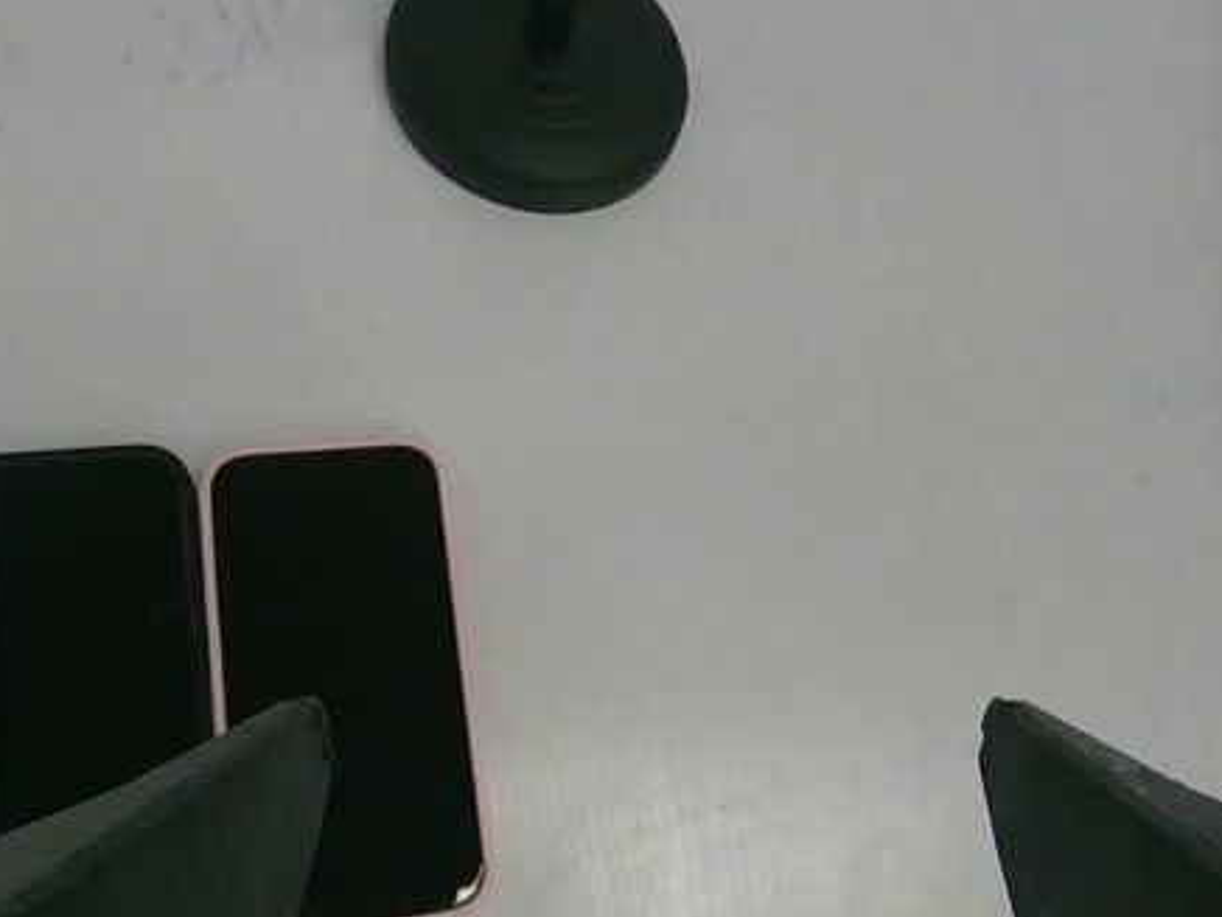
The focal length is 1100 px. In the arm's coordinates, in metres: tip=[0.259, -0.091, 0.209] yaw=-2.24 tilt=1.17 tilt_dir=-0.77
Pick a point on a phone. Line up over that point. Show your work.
Phone: pixel (332, 581)
Going straight down, the gripper lands at: (506, 828)
Error right in the picture ≈ -0.056 m
Error up in the picture ≈ 0.072 m
Picture right, in the arm's axes = (cos(yaw), sin(yaw)) = (cos(-2.24), sin(-2.24)) = (-0.620, -0.784)
Picture up, in the arm's axes = (-sin(yaw), cos(yaw)) = (0.784, -0.620)
Move = error right × picture right + error up × picture up = -0.056 × (-0.620, -0.784) + 0.072 × (0.784, -0.620) = (0.091, -0.001) m
Goal = tip + move = (0.259, -0.091) + (0.091, -0.001) = (0.350, -0.092) m
Distance to move = √(0.091² + (-0.001)²) = 0.091 m
Lined up to begin with (within 0.02 m)? 0.091 ≥ 0.02, so no
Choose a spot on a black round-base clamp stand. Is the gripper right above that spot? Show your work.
Black round-base clamp stand: pixel (536, 77)
Going straight down, the gripper lands at: (506, 828)
Error right in the picture ≈ -0.001 m
Error up in the picture ≈ 0.259 m
Picture right, in the arm's axes = (cos(yaw), sin(yaw)) = (cos(-2.24), sin(-2.24)) = (-0.620, -0.784)
Picture up, in the arm's axes = (-sin(yaw), cos(yaw)) = (0.784, -0.620)
Move = error right × picture right + error up × picture up = -0.001 × (-0.620, -0.784) + 0.259 × (0.784, -0.620) = (0.204, -0.160) m
Goal = tip + move = (0.259, -0.091) + (0.204, -0.160) = (0.463, -0.251) m
Distance to move = √(0.204² + (-0.160)²) = 0.259 m
Lined up (within 0.02 m)? 0.259 ≥ 0.02, so no
